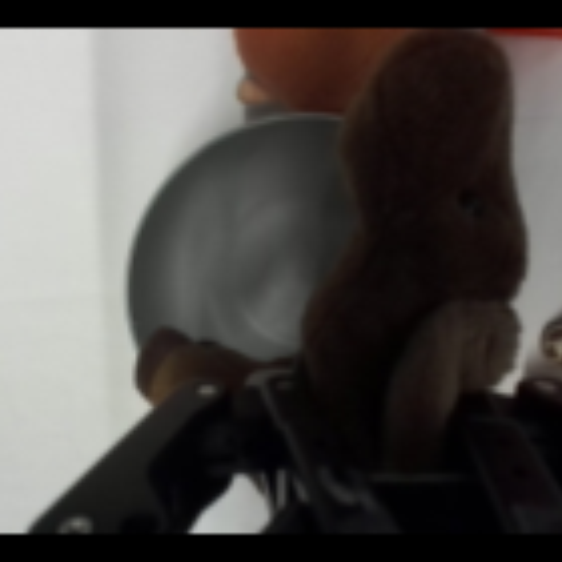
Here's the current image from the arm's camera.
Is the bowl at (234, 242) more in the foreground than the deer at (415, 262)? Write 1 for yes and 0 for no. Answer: 0
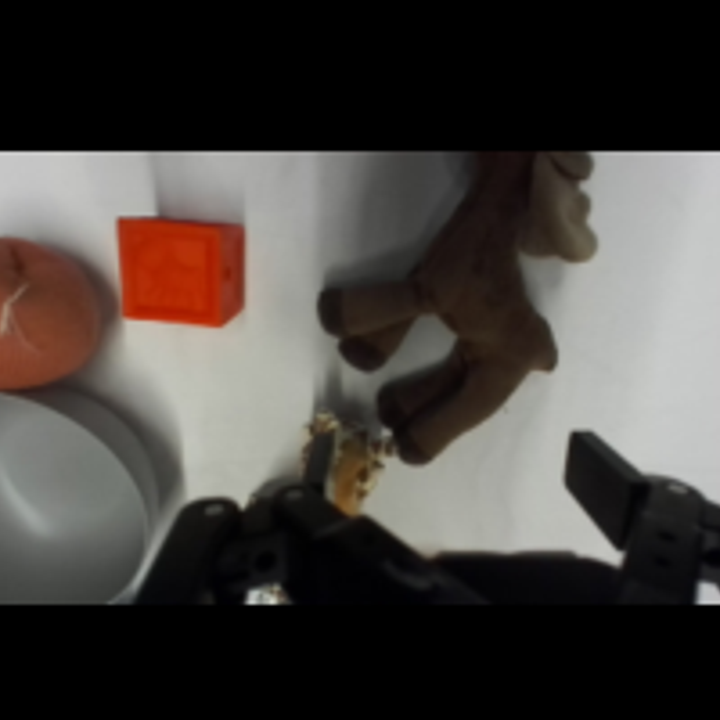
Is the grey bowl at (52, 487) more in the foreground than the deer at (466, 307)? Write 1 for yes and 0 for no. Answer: 0
